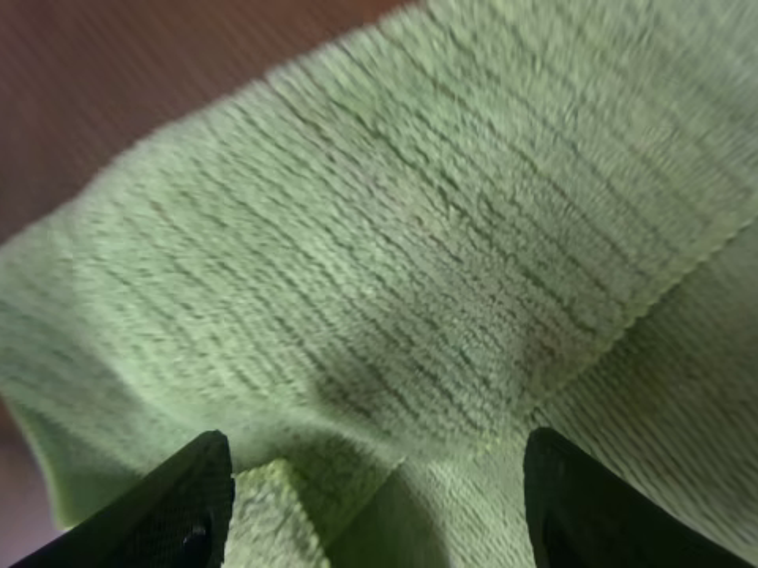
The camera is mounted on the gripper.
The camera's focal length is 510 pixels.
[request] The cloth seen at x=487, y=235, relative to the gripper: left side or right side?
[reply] right
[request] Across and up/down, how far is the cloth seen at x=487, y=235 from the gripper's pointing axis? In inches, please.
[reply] right: 1.0 inches / up: 1.3 inches
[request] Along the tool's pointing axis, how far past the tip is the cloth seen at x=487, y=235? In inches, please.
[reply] roughly 1.5 inches
